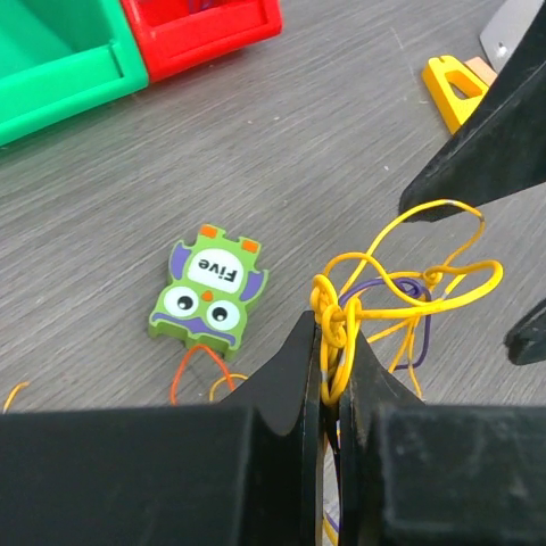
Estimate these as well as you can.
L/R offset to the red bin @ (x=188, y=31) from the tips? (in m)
left 0.097 m
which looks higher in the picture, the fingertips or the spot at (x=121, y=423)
the fingertips
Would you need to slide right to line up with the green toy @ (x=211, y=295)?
no
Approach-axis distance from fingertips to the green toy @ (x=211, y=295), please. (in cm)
8.1 cm
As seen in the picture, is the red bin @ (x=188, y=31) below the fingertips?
no
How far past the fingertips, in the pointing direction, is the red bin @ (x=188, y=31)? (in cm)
24.4 cm
